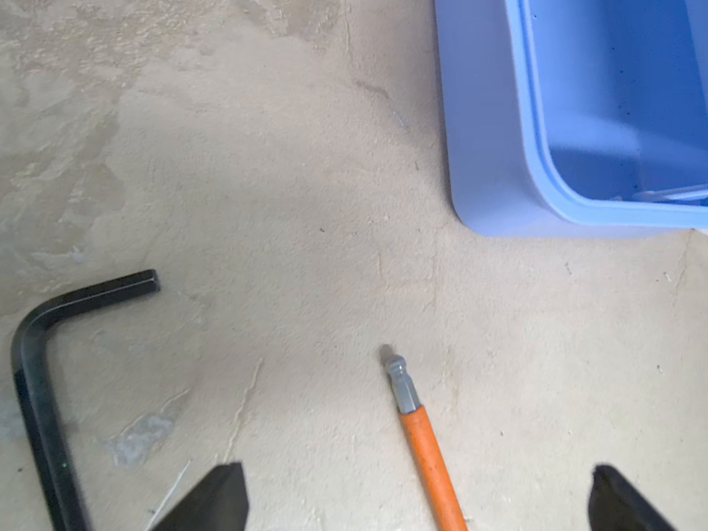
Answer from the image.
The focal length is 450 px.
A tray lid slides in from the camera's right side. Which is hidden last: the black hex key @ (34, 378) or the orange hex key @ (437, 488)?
the black hex key
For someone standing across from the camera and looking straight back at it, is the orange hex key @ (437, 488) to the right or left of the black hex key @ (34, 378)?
left
